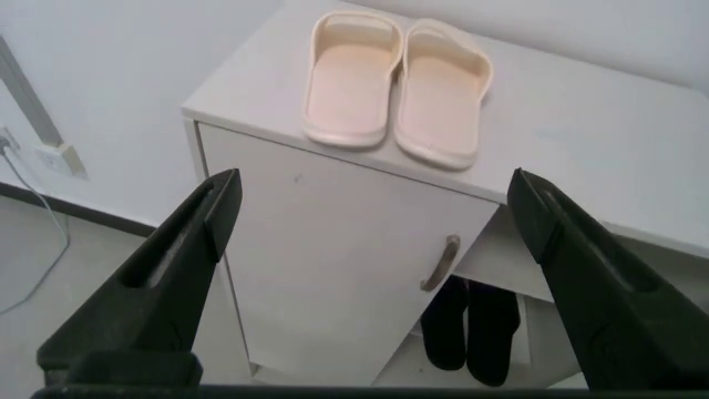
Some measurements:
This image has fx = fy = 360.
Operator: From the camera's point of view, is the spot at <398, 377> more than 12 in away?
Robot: yes
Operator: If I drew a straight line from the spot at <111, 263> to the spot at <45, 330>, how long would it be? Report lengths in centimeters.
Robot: 19.7 cm
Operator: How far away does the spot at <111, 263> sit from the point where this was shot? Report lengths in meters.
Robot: 0.850 m
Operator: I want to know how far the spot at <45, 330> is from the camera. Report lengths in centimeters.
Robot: 81.5 cm
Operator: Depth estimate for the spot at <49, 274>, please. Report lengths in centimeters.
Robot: 88.5 cm
